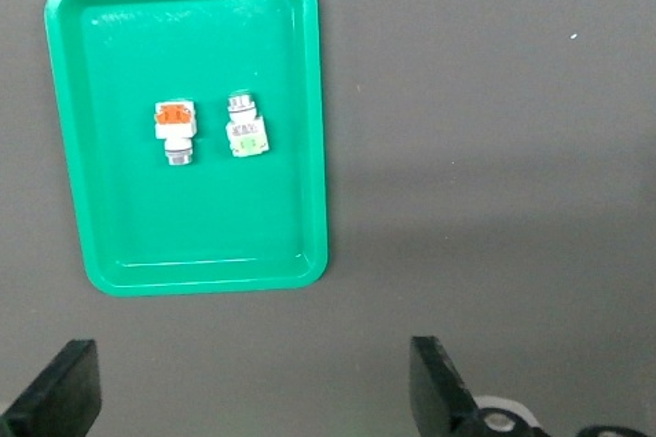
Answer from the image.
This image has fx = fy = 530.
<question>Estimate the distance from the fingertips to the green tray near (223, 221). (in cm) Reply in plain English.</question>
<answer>approx 43.5 cm</answer>
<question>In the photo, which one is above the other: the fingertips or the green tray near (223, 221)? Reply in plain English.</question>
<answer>In the photo, the green tray near (223, 221) is above the fingertips.</answer>
